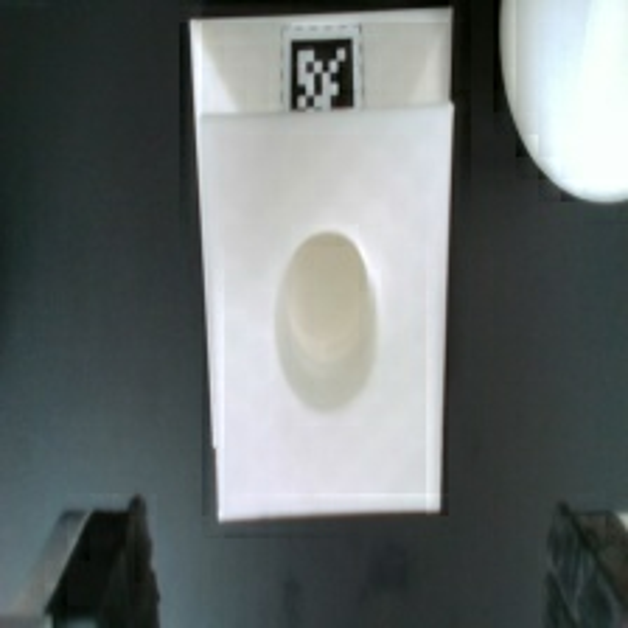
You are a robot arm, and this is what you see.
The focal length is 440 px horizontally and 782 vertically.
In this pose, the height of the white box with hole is 6 centimetres.
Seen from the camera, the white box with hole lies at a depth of 10 centimetres.
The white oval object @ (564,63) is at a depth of 11 centimetres.
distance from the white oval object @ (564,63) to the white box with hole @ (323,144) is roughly 6 centimetres
